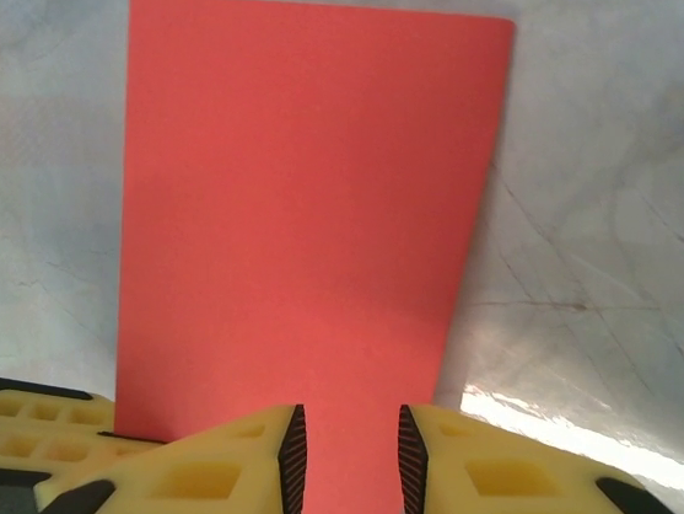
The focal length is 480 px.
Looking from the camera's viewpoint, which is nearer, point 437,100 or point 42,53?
point 437,100

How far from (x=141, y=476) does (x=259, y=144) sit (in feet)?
0.279

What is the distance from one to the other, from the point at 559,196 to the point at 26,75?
24.2 cm

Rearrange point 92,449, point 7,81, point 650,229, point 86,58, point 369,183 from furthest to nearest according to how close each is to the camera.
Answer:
point 7,81 > point 86,58 > point 92,449 > point 369,183 > point 650,229

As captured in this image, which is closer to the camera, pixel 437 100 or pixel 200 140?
pixel 437 100

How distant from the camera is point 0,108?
247mm

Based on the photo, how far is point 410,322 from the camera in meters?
0.123

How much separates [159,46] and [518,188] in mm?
100

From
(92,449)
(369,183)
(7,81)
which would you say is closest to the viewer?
(369,183)

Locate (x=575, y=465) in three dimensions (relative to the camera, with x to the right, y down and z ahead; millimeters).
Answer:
(32, 28, 66)

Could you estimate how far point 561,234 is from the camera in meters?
0.102

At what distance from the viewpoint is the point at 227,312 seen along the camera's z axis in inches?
5.46

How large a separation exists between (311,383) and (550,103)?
93 millimetres

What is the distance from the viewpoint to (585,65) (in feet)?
0.307

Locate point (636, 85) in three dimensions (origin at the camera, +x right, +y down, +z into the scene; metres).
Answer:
(0.056, -0.032, 0.089)

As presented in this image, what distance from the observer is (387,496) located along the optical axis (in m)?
0.140

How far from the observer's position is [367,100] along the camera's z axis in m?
0.114

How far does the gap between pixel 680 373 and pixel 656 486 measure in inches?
1.02

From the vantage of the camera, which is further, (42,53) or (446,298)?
(42,53)

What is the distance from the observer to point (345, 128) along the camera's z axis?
11.8 cm

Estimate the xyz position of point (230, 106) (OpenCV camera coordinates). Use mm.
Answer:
(-29, -40, 126)

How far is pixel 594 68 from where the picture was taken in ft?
0.304

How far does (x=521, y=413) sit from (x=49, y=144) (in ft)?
0.748
